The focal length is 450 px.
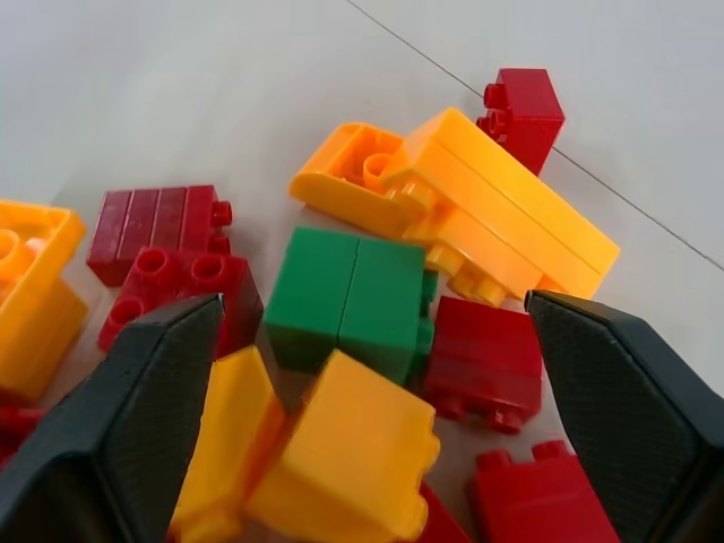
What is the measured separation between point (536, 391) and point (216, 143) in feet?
0.502

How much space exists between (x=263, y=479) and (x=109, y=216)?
0.326 ft

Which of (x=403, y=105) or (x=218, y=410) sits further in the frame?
(x=403, y=105)

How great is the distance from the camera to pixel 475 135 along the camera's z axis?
12.2 centimetres

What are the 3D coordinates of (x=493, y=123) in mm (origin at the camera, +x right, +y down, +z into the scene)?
(48, -51, 154)

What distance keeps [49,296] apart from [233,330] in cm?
5.0

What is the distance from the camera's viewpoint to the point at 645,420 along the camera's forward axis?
63mm

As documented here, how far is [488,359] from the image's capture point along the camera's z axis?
0.374ft

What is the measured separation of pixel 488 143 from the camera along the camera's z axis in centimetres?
12.3

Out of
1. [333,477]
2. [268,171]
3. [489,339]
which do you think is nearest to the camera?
[333,477]

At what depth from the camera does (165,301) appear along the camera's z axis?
0.376ft

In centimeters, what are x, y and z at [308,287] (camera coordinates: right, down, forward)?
(-1.2, 0.4, 11.5)

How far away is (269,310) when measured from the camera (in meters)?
0.112

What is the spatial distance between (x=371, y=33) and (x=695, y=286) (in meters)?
0.194

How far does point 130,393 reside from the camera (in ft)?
0.200

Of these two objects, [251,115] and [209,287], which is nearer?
[209,287]

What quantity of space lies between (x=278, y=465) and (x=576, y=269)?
3.76 inches

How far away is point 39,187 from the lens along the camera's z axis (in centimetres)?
17.2

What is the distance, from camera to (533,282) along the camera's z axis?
0.122 m

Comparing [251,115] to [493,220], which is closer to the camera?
[493,220]

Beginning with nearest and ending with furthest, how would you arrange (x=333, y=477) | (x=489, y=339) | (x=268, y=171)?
(x=333, y=477), (x=489, y=339), (x=268, y=171)

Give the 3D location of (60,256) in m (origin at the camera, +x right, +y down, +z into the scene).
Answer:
(-0.079, -0.004, 0.118)

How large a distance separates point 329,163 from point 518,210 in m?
0.063
